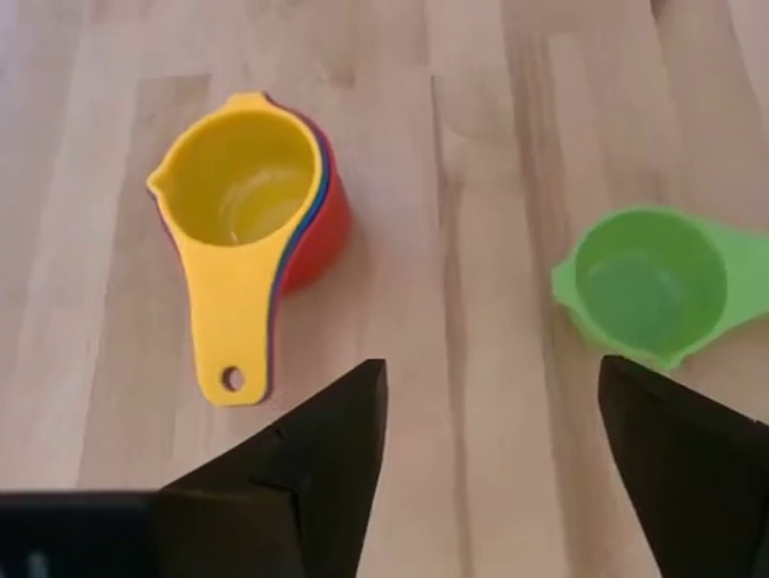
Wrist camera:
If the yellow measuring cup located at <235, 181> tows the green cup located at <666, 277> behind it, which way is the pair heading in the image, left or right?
Left
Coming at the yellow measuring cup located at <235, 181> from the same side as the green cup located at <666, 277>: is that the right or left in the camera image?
Right
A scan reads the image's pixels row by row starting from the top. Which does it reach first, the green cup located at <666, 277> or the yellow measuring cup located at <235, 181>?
The yellow measuring cup
